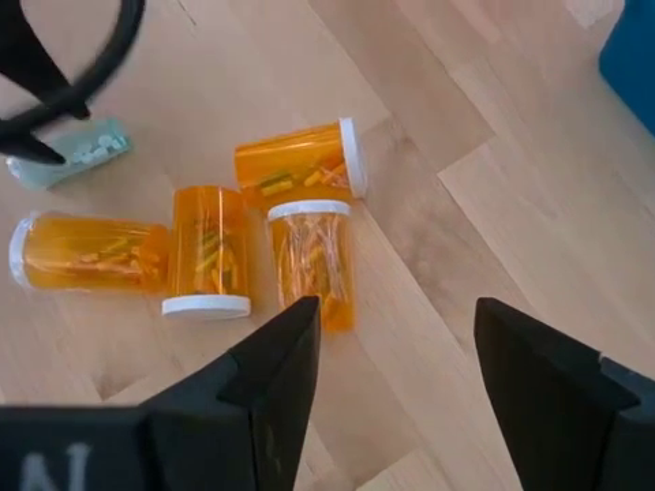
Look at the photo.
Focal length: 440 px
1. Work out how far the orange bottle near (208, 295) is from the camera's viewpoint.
~22.1 centimetres
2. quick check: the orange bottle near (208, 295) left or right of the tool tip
Left
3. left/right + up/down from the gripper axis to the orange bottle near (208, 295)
Left: 8.5 centimetres, down: 4.5 centimetres
